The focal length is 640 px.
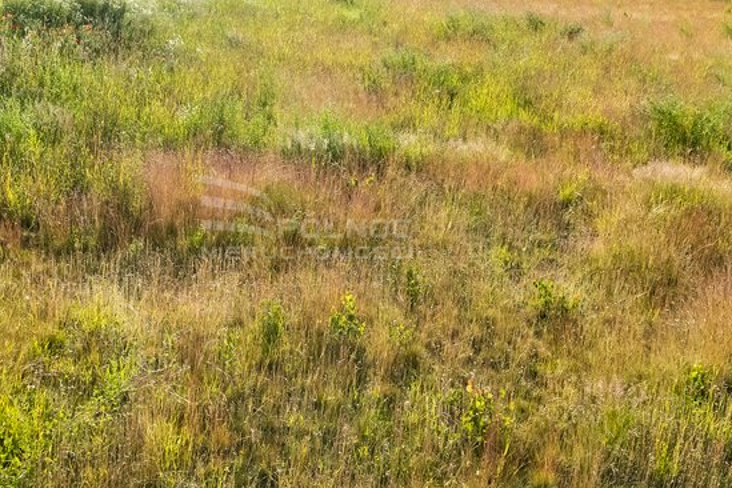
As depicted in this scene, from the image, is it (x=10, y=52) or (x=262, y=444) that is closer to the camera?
(x=262, y=444)

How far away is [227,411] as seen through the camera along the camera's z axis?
3160 mm

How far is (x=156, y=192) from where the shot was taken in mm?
5127

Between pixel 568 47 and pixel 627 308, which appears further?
pixel 568 47

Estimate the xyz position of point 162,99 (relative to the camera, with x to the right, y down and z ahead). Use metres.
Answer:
(-2.45, -1.73, 7.42)

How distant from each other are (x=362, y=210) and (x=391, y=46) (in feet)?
25.1

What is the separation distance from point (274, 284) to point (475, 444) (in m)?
1.77

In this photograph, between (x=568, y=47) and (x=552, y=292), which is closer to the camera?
(x=552, y=292)

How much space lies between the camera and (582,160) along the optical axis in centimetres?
727

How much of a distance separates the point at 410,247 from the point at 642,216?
6.79ft

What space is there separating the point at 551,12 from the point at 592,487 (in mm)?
18743

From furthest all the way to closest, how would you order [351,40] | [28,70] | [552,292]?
[351,40], [28,70], [552,292]

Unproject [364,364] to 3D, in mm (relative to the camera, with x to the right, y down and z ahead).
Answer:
(-21, 684, 3711)

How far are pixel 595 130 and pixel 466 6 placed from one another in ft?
40.6

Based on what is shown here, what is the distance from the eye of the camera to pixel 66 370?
3192mm

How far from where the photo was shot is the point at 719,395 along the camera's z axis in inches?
145

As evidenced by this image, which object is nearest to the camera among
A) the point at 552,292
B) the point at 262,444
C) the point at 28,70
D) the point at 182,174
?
the point at 262,444

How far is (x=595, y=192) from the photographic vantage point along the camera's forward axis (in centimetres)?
638

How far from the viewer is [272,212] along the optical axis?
17.6 feet

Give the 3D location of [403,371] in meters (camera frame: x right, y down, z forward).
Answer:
(0.20, 0.72, 3.72)

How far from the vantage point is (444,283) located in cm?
453

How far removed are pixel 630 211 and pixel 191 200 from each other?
3726 millimetres

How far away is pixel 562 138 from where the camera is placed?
7.97 meters
